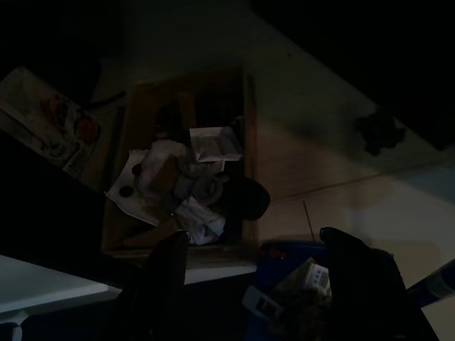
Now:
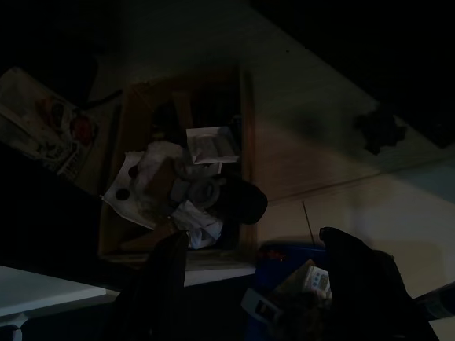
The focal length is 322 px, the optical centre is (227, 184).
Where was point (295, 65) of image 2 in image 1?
[297, 69]
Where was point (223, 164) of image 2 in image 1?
[226, 162]
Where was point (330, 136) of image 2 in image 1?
[330, 137]
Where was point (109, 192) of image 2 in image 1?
[113, 189]
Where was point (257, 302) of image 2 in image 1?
[258, 300]
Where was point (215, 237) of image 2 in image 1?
[218, 233]
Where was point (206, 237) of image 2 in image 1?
[208, 234]
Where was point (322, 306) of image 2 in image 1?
[322, 303]
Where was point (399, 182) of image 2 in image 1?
[398, 183]
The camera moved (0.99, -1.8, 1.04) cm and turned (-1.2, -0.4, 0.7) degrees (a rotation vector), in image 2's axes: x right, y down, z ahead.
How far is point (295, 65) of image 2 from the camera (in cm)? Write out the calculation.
In image 1: (297, 69)
Lens distortion: small
Corrected for the turn = (297, 69) rotated by (1.2, 0.4, -0.7) degrees = (298, 60)
Disparity in y = 60 - 65 = -5 px, too small to triangulate
Depth: about 92.7 cm
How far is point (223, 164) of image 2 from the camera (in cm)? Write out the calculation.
In image 1: (226, 162)
Lens distortion: small
Corrected for the turn = (226, 162) rotated by (1.2, 0.4, -0.7) degrees = (228, 155)
Disparity in y = 155 - 164 = -9 px, too small to triangulate
Depth: about 66.9 cm
